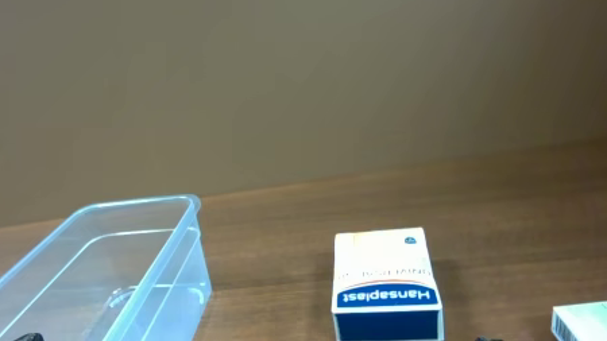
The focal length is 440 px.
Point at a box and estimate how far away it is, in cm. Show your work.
Location: (387, 303)
Edge pixels: (333, 287), (437, 284)
Apparent span = √((437 - 333)² + (287 - 284)²) = 104 px
Actual span ≈ 7.8 cm
Distance = focal length × actual span / apparent span = 440 × 7.8 / 104 = 33.0 cm
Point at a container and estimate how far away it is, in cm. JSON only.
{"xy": [105, 290], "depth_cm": 44.3}
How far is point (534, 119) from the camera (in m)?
0.575
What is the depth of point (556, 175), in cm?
51.2
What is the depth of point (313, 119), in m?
0.586
